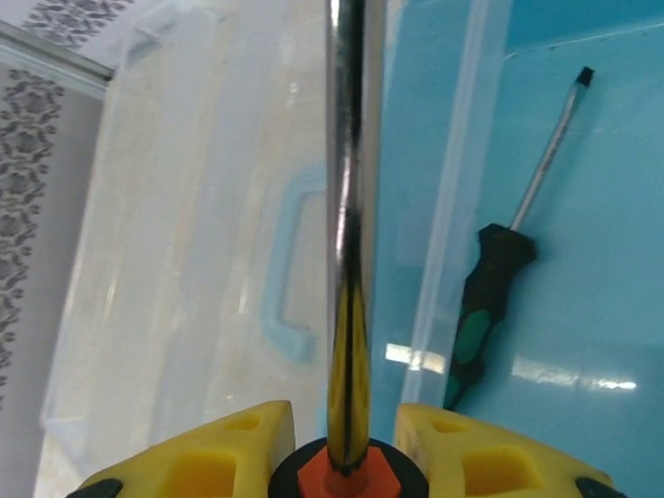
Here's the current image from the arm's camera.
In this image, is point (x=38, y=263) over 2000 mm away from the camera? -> no
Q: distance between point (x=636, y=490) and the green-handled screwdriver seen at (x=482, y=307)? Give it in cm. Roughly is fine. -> 9 cm
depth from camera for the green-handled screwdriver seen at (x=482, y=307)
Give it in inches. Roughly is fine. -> 8 in
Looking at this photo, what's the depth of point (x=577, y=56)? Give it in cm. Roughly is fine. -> 22 cm
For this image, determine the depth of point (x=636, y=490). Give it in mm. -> 177 mm
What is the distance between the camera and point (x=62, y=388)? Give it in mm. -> 592 mm
